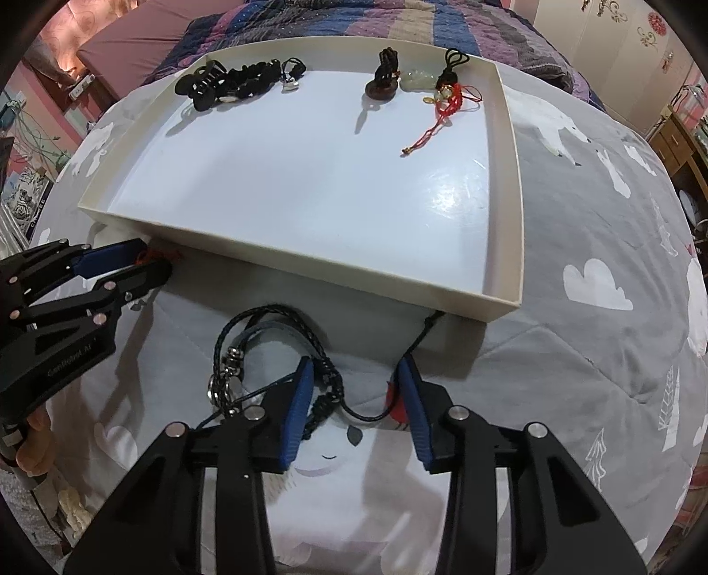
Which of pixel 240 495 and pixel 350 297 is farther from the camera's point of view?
pixel 350 297

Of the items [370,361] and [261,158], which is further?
[261,158]

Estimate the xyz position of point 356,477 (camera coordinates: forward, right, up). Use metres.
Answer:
(0.109, 0.001, -0.090)

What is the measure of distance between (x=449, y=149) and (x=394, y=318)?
124mm

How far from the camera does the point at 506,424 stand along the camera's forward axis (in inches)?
4.43

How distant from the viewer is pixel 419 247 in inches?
5.59

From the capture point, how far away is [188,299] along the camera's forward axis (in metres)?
0.140

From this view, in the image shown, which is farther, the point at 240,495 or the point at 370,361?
the point at 370,361

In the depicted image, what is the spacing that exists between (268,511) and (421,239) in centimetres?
17.0

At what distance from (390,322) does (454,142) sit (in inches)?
5.39

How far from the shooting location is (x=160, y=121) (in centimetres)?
19.3

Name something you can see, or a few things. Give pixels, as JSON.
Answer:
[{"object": "bracelet", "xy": [261, 350]}, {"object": "bedspread", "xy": [598, 354]}]

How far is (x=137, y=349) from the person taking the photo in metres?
0.132

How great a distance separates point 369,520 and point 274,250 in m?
0.139

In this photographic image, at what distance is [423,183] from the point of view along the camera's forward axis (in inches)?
6.09

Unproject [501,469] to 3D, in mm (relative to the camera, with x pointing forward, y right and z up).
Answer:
(105, 77, -94)

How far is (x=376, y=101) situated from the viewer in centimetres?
18.2

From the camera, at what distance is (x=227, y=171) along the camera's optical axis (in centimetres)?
16.7
